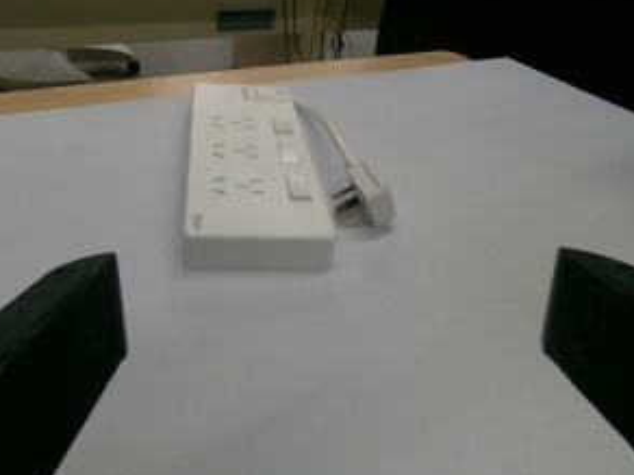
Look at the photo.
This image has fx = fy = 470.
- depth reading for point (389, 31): 1.526 m.
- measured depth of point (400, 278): 0.285 m.
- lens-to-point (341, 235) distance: 0.310 m.
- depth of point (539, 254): 0.329 m.
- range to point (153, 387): 0.200 m.
